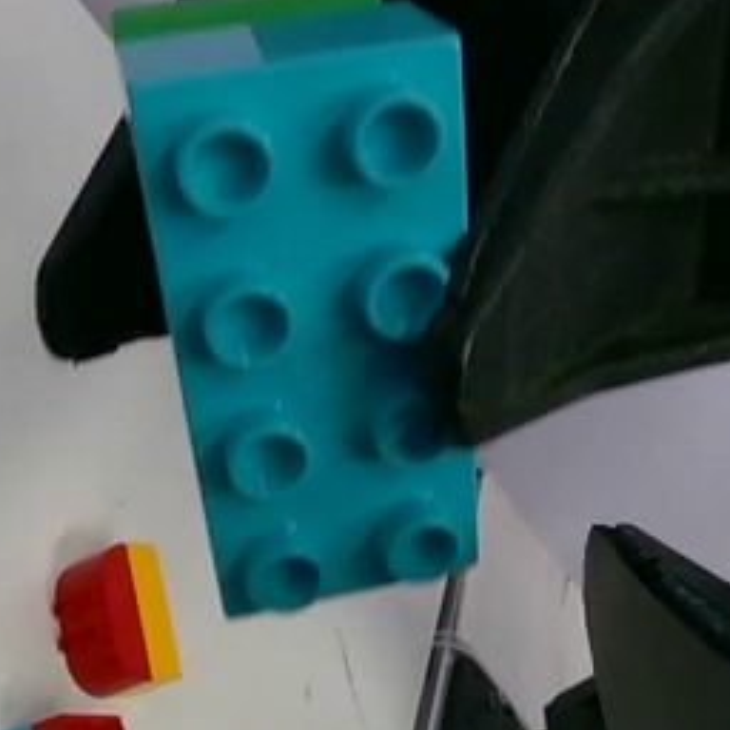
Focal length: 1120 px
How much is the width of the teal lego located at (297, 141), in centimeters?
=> 2.7 centimeters
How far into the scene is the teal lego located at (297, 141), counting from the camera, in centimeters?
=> 10.2 centimeters
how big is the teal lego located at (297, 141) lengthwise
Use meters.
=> 0.060 meters
